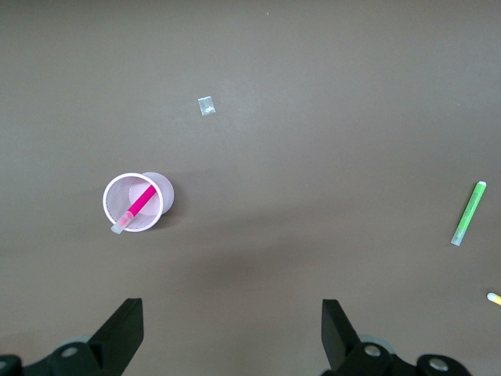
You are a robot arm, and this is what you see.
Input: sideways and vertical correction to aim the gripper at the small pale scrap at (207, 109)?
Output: Needs 70 millimeters to the left and 173 millimeters up to point at the small pale scrap at (207, 109).
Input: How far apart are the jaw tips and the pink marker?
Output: approx 372 millimeters
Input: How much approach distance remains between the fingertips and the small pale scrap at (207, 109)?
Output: The small pale scrap at (207, 109) is 385 millimeters ahead.
